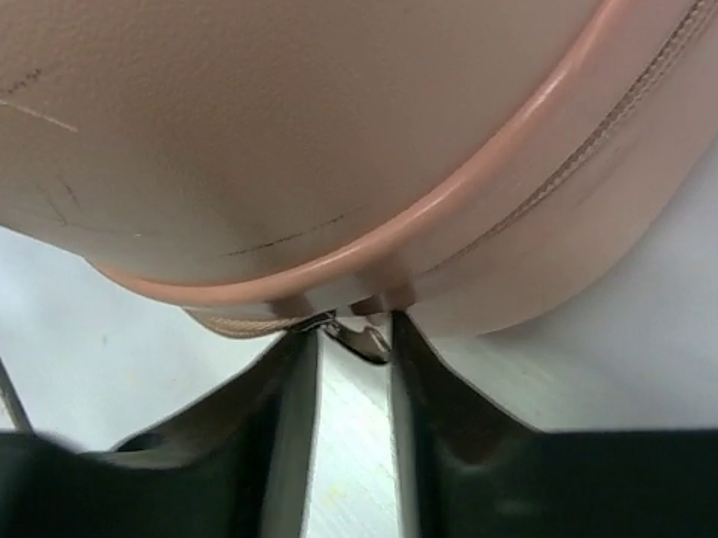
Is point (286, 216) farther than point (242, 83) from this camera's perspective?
Yes

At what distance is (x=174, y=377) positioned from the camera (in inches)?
12.40

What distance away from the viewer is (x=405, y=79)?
0.261ft

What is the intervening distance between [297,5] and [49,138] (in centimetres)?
3.8

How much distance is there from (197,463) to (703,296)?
178 mm

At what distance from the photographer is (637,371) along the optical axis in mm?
192

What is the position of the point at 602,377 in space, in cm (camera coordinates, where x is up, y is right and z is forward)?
(-3.6, 8.1, 19.7)

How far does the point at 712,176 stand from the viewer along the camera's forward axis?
0.20m

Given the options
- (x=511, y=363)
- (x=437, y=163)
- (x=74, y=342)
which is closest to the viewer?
(x=437, y=163)

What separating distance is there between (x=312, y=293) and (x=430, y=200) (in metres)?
0.03

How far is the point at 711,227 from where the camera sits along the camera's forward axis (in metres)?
0.19

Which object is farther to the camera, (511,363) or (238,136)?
(511,363)

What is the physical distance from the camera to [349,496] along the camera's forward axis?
238 millimetres

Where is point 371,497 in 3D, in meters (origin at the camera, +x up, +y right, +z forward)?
(-0.088, 0.005, 0.233)

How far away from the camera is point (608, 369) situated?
0.20m

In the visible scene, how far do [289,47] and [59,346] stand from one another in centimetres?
36.6

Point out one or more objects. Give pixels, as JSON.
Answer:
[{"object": "zipper track", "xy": [644, 80]}]

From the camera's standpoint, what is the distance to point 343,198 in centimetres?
9.4
